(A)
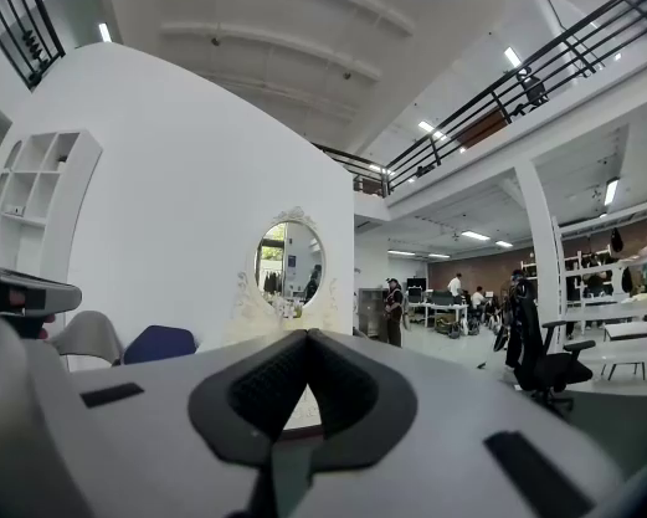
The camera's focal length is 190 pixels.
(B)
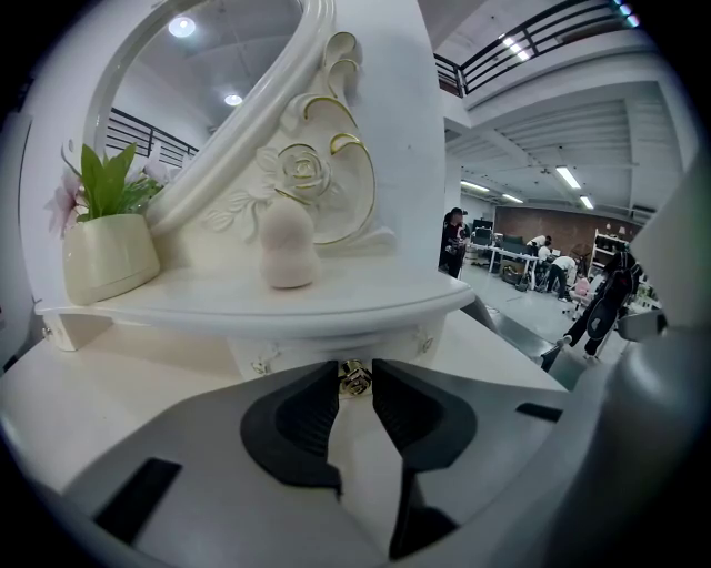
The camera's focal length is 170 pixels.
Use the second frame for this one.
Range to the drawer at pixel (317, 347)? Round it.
Approximately 4 inches.
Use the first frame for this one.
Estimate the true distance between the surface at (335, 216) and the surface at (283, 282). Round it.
24 inches or so.
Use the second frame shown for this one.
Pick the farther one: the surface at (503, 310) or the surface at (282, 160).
My answer is the surface at (503, 310).
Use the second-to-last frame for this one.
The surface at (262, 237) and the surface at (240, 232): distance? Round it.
About 5 inches, straight-line.
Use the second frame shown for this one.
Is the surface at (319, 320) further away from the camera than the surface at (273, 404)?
yes
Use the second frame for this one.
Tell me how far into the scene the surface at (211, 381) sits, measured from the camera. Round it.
Approximately 5 inches.
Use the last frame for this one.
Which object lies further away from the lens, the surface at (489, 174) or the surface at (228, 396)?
The surface at (489, 174) is deeper.
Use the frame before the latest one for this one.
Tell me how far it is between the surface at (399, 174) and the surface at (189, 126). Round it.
144 inches or so.
